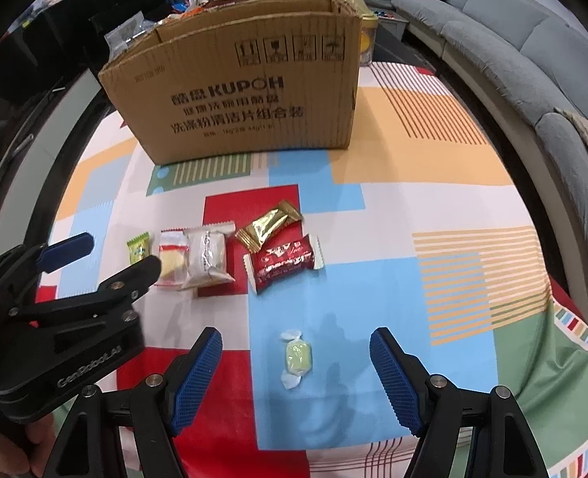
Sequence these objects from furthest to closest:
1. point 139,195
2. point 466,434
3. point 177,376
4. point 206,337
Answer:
point 139,195 > point 466,434 > point 206,337 > point 177,376

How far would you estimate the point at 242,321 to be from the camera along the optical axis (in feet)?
0.622

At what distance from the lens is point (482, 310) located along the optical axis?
172 millimetres

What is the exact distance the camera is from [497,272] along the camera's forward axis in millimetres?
184

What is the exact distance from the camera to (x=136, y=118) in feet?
0.628

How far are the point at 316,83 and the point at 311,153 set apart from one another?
88 millimetres

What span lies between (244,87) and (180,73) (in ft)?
0.187

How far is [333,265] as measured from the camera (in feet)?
0.667

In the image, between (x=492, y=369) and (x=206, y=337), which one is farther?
(x=492, y=369)

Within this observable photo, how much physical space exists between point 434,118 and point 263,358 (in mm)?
357

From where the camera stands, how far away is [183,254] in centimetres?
20.8

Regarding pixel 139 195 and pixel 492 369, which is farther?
pixel 139 195

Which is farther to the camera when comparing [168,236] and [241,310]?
[168,236]

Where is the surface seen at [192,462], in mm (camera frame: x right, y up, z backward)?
(-93, -197, -139)

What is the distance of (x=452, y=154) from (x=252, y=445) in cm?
36.7

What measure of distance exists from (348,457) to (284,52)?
32.0cm

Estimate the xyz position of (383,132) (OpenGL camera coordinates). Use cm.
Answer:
(10.6, 13.0, -26.5)

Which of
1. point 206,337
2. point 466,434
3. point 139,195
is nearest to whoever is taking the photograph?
point 206,337

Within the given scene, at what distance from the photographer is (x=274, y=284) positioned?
201mm

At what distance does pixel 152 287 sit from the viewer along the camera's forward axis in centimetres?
20.9

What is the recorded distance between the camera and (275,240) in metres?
0.216

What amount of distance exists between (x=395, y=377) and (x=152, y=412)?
0.301ft

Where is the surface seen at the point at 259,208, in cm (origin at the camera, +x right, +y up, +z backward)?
(-3.3, 2.9, -23.1)
